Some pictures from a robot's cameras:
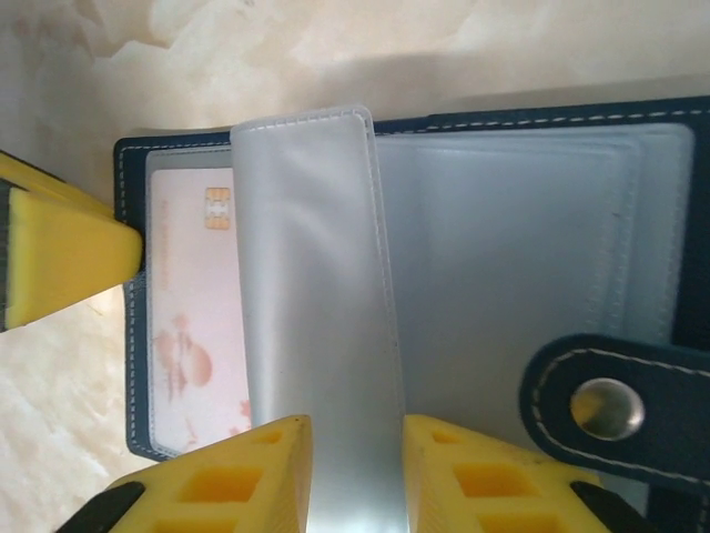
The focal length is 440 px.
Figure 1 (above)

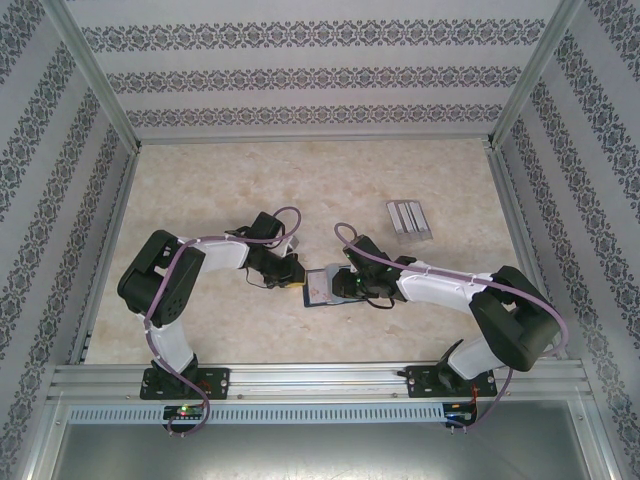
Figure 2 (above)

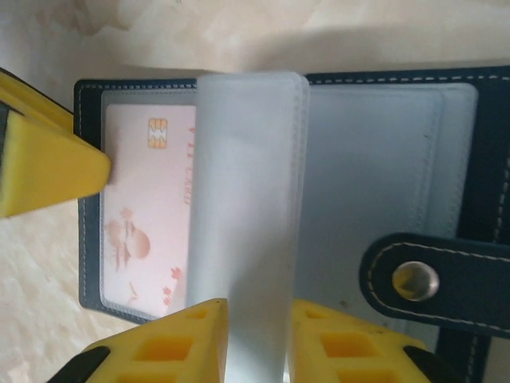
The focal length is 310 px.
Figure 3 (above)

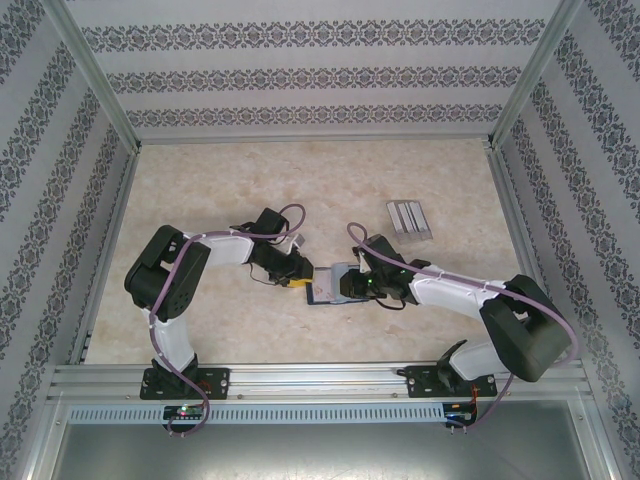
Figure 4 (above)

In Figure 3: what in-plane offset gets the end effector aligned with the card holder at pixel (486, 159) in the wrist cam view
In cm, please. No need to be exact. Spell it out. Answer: six centimetres to the right, five centimetres up
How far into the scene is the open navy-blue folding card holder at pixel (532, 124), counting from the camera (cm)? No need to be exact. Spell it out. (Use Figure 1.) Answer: nine centimetres
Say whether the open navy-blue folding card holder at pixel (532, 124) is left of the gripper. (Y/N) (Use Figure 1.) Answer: N
